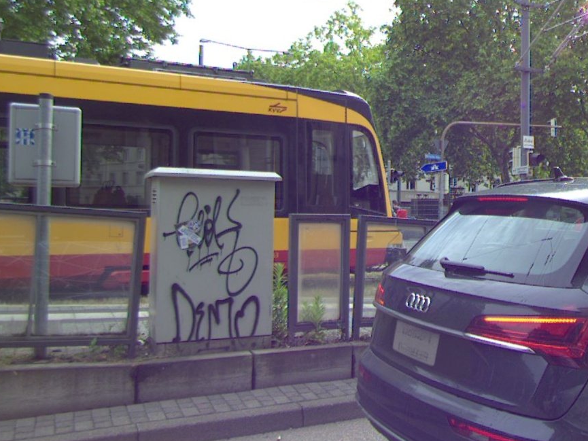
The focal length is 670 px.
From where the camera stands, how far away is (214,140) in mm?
13249

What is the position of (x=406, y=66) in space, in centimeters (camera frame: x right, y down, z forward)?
(826, -1098, 4866)

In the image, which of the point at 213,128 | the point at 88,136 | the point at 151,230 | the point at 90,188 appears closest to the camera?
the point at 151,230

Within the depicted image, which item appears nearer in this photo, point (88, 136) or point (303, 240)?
point (303, 240)

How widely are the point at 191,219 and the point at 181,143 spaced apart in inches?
235

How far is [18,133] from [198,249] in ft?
4.28

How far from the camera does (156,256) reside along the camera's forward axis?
4785 mm

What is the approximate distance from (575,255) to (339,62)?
52.9m

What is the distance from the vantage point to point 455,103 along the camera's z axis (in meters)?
43.5

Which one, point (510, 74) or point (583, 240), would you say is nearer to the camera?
point (583, 240)

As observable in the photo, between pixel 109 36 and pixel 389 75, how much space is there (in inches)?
699

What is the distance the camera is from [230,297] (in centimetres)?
495

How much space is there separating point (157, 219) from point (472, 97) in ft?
130

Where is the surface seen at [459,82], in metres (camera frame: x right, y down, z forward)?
(10.97, -8.88, 43.36)

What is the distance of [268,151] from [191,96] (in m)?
2.50

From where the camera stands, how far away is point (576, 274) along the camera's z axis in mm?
2476

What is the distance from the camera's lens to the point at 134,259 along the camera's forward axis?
15.9 feet

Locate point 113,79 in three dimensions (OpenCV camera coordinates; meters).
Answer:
(-2.53, -1.97, 10.39)

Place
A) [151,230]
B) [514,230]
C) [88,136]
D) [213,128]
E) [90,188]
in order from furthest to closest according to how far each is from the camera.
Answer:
[88,136] → [213,128] → [90,188] → [151,230] → [514,230]

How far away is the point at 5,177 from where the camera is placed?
15.3 ft

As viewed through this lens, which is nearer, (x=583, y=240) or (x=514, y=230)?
(x=583, y=240)

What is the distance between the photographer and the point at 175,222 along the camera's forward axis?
4844 mm

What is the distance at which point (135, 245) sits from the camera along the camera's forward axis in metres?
4.83
